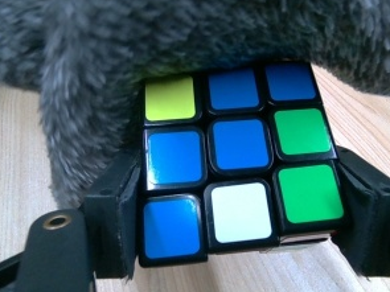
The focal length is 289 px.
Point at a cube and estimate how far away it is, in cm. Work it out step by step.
Location: (238, 161)
Edge pixels: (144, 173), (335, 149)
Apparent size = √((335 − 144)² + (173 − 149)²) = 193 px
Actual size ≈ 5.4 cm
Distance from the camera = focal length × actual size ÷ apparent size = 289 × 5.4 ÷ 193 = 8.1 cm
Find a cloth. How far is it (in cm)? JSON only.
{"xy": [192, 28], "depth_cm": 8.8}
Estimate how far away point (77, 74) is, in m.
0.09
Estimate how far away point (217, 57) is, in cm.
8.5
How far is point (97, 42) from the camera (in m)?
0.09
